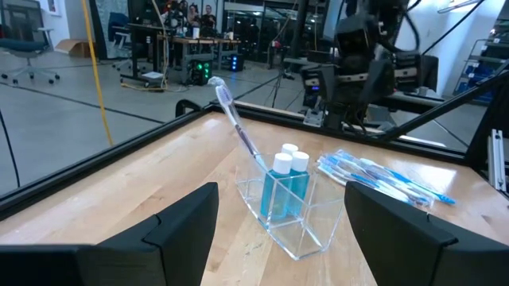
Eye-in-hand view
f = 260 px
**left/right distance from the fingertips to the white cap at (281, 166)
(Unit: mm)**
right: 21

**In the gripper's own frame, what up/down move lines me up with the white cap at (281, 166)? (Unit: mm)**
down: 81

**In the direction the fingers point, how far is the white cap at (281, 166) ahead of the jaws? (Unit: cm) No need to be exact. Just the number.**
20

